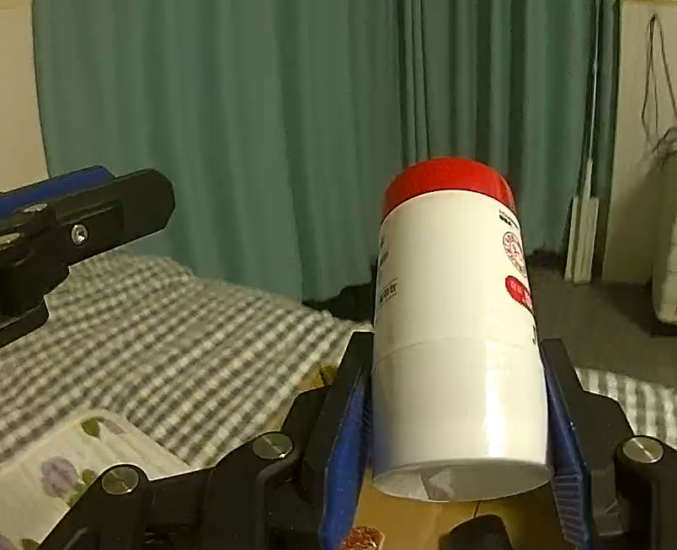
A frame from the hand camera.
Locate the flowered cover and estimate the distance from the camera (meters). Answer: (63, 467), 0.426 m
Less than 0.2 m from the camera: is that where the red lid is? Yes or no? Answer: yes
